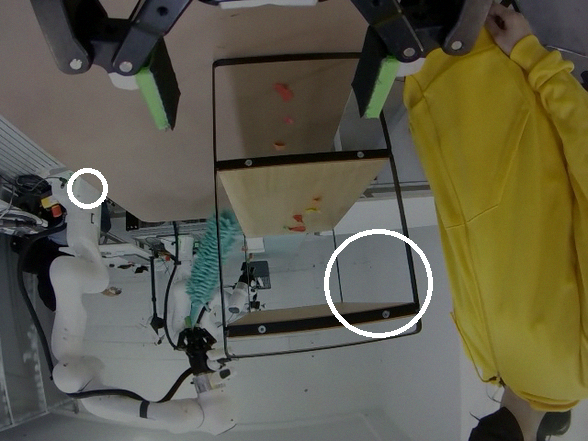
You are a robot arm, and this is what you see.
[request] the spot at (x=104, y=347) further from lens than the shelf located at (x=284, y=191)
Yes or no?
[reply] Yes.
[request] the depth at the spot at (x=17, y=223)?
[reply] 101 centimetres.
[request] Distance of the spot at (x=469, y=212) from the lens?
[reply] 52 centimetres.
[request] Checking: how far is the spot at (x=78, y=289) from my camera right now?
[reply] 84 centimetres.
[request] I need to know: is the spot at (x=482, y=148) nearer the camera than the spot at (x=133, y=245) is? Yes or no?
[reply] Yes.
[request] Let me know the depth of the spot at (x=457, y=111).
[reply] 51 centimetres.
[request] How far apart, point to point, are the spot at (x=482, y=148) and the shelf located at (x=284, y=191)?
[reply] 33 centimetres.
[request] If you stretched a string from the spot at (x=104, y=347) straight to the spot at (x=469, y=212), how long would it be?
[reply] 424 centimetres.
